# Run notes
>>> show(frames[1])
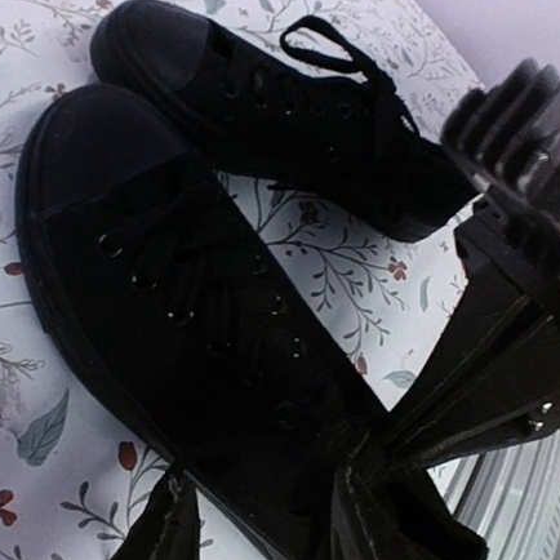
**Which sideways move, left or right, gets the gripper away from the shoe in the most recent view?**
Left

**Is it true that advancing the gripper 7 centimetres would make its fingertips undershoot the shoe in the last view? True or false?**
True

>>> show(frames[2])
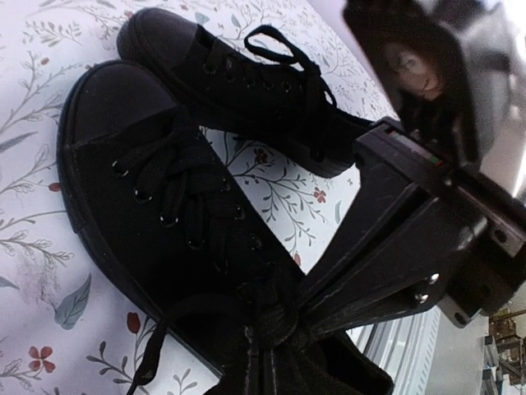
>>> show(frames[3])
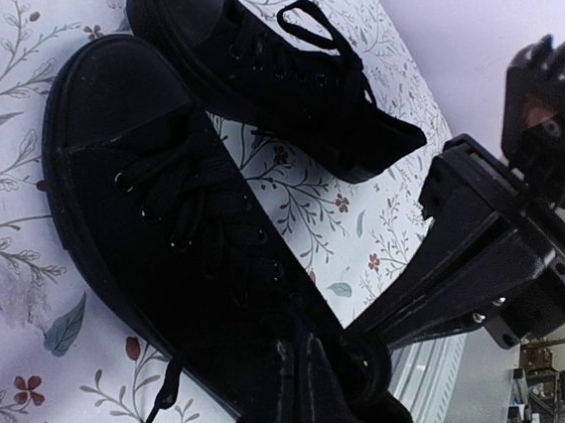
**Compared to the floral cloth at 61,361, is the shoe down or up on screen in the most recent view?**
Up

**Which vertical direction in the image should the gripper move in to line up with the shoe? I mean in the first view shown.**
Up

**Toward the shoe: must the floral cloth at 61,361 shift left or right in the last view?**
Right

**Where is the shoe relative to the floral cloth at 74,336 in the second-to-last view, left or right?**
Right

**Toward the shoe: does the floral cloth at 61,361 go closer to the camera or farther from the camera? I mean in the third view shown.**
Farther

